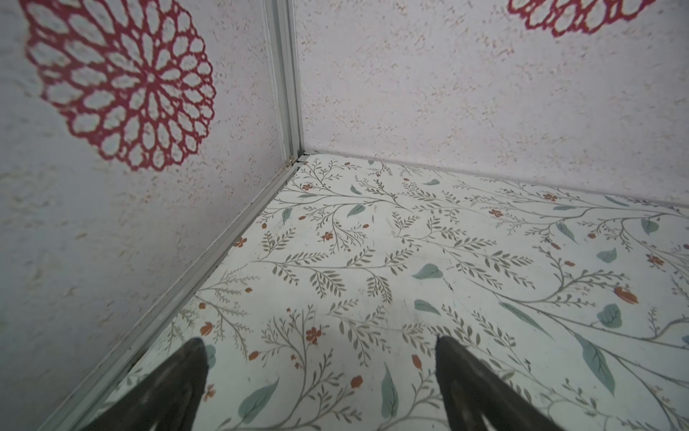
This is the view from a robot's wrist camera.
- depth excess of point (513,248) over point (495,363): 8.4 cm.
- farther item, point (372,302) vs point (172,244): Point (172,244).
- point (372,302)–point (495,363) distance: 10.2 cm.
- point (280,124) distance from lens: 46.2 cm.
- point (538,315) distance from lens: 21.4 cm.
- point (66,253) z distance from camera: 20.8 cm.
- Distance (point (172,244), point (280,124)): 27.1 cm.
